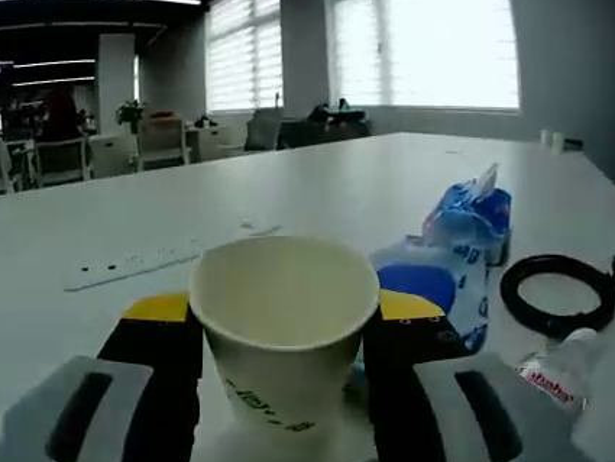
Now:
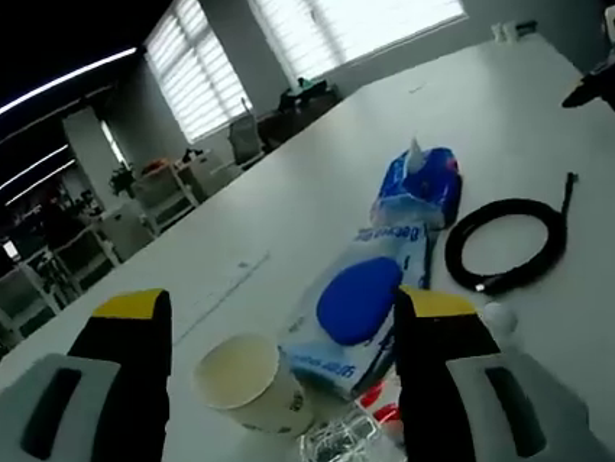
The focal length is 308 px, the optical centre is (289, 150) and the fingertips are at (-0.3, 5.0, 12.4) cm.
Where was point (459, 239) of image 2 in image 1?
[514, 279]
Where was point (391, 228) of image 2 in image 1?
[449, 242]
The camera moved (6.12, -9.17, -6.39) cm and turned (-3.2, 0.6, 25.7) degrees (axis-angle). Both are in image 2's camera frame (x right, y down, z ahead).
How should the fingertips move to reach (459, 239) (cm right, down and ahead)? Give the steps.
Same point in image 1: (514, 279)
Lens distortion: too large to triangulate
Depth ≈ 28.6 cm
Right of the camera ≈ 18.4 cm
Down from the camera ≈ 9.6 cm
From the fingertips = (right, down, depth) - fingertips = (18.4, 9.6, 28.6) - (-0.3, 5.0, 12.4) = (18.7, 4.6, 16.2) cm
Between the fingers? no
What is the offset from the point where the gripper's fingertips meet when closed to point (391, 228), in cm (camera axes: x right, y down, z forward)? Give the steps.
Same point in image 1: (449, 242)
Lens distortion: large, but it has little effect on this depth
With the camera's turn undone = (449, 242) rotated by (3.2, -0.6, -25.7) degrees = (464, 147)
Parallax in y = 147 - 228 = -81 px
Pixels from centre = 147 - 150 = -3 px
Depth = (focal length · move down - pixels from centre · move ahead) / parallax = (308 · (-9.17) - (-3) · (-6.39)) / (-81) = (-2824.36 - 19.17) / (-81) = -2843.53 / (-81) = 35.1 cm
Right of the camera ≈ 12.4 cm
Down from the camera ≈ 9.4 cm
From the fingertips = (right, down, depth) - fingertips = (12.4, 9.4, 35.1) - (-0.3, 5.0, 12.4) = (12.7, 4.4, 22.7) cm
Between the fingers? no
